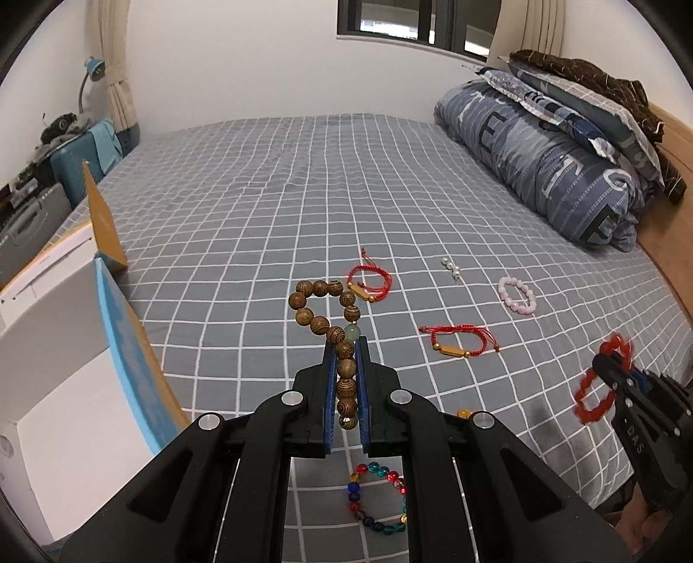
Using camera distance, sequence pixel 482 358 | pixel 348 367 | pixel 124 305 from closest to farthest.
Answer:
pixel 348 367 < pixel 124 305 < pixel 482 358

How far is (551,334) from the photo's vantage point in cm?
29.4

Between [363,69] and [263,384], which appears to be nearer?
[263,384]

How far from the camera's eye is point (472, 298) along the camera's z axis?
340mm

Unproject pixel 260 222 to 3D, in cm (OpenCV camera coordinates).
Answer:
(-15.3, -11.4, 46.3)

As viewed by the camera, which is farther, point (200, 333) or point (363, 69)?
point (363, 69)

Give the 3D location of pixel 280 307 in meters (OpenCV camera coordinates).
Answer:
(-0.078, 0.027, 0.314)

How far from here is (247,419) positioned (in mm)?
68

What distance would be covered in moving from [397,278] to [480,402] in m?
0.198

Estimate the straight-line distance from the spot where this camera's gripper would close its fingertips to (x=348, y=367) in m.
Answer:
0.024

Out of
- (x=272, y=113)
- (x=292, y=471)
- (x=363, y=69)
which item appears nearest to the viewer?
(x=292, y=471)

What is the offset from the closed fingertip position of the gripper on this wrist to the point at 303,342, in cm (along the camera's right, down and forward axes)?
(-4.3, 2.7, 14.8)

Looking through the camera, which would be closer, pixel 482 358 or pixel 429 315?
pixel 482 358

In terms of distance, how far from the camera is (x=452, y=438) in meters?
0.060

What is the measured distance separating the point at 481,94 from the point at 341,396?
3.603 feet

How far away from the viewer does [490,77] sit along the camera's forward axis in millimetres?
627

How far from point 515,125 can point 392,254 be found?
647 mm

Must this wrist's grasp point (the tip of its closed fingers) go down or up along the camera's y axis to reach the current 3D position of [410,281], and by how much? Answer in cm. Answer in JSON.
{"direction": "up", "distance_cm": 3.9}

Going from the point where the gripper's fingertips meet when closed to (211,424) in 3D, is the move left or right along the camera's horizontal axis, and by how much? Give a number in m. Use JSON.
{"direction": "left", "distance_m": 0.036}

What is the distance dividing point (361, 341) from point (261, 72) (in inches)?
46.41

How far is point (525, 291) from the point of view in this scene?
352 mm

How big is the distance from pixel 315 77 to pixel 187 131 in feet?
1.939

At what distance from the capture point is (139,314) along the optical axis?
0.283m

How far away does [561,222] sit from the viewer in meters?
0.502

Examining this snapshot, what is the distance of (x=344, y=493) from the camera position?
0.564 feet

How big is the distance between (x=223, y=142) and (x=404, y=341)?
92.2 cm

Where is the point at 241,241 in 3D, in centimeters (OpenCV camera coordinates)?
(-17.1, -7.2, 41.7)
